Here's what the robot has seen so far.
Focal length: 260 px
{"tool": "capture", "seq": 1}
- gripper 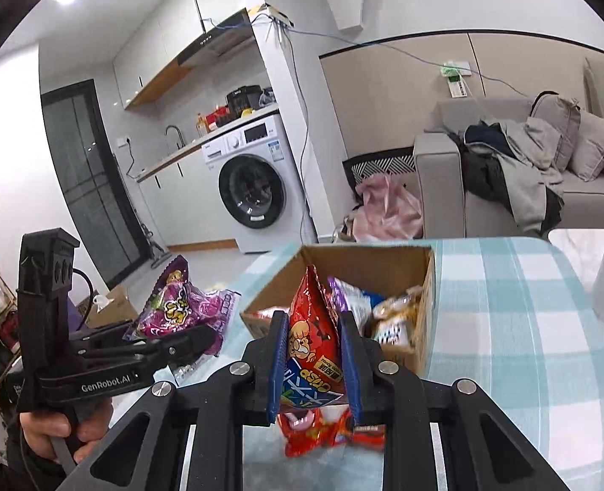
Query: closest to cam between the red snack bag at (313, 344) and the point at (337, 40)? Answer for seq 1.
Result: The red snack bag at (313, 344).
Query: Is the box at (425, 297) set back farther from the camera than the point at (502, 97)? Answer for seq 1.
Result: No.
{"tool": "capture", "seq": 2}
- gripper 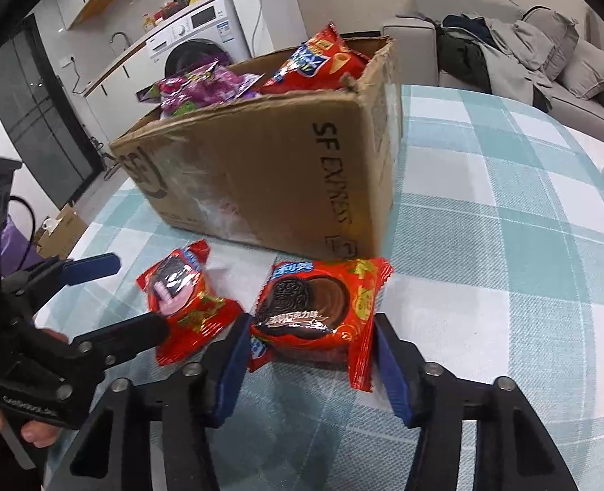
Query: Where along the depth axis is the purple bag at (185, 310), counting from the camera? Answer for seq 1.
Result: 22.4 centimetres.
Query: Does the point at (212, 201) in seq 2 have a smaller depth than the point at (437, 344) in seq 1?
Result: Yes.
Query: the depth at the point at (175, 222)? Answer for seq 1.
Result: 263.0 centimetres.
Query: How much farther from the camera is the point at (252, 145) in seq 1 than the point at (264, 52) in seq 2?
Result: 46.2 centimetres.
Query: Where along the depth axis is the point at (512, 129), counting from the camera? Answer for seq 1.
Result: 98.6 centimetres.
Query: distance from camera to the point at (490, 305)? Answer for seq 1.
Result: 32.5 centimetres.
